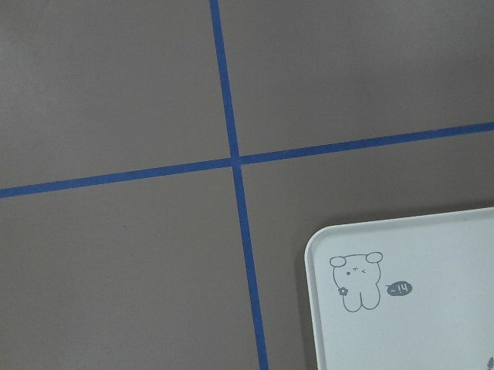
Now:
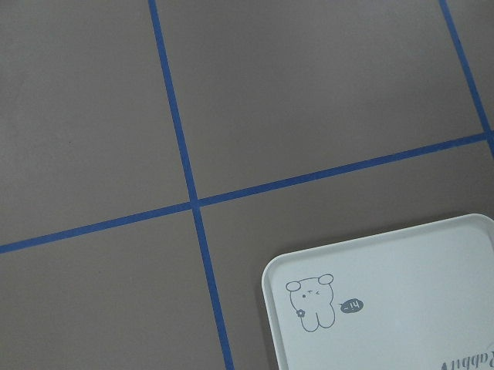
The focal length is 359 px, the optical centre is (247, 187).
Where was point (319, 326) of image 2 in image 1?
[361, 307]
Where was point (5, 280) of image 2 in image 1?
[19, 225]
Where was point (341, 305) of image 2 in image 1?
[388, 287]
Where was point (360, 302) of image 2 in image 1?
[409, 286]
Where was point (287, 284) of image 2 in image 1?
[331, 259]
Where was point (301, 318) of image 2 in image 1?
[343, 297]
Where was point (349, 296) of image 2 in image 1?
[397, 278]
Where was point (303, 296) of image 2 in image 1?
[348, 273]
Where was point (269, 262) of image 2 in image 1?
[315, 233]
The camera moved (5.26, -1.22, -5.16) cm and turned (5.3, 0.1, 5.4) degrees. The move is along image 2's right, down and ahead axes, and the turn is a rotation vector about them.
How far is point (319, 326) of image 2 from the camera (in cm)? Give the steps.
In image 1: (361, 307)
Lens distortion: small
With the camera's turn undone = (361, 307) rotated by (-5.3, -0.1, -5.4) degrees = (377, 333)
Shift in x = 377 − 319 = 58 px
Pixels from centre = 377 − 247 = 130 px
Depth = (focal length × move right − pixels from centre × move ahead) / shift = (359 × 5.26 − 130 × (-5.16)) / 58 = (1888.34 − (-670.8)) / 58 = 2559.14 / 58 = 44.1 cm
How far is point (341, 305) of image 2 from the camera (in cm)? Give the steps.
In image 1: (388, 287)
Lens distortion: small
With the camera's turn undone = (388, 287) rotated by (-5.3, -0.1, -5.4) degrees = (402, 309)
Shift in x = 402 − 341 = 61 px
Pixels from centre = 402 − 247 = 155 px
Depth = (focal length × move right − pixels from centre × move ahead) / shift = (359 × 5.26 − 155 × (-5.16)) / 61 = (1888.34 − (-799.8)) / 61 = 2688.14 / 61 = 44.1 cm
